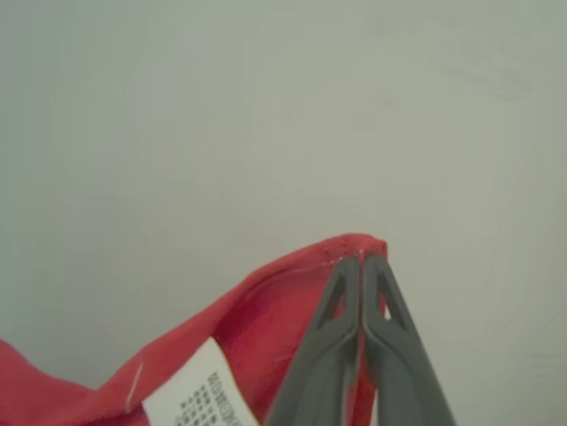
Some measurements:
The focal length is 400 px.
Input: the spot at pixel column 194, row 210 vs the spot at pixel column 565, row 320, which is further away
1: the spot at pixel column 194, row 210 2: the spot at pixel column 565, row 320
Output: 1
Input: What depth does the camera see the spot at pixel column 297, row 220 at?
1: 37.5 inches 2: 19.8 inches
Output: 2
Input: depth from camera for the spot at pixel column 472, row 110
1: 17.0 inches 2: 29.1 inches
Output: 1
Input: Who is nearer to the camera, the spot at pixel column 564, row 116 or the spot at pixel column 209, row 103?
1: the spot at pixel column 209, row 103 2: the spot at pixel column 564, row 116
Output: 2
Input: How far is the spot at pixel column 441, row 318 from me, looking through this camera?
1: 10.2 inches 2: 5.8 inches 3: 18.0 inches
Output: 3
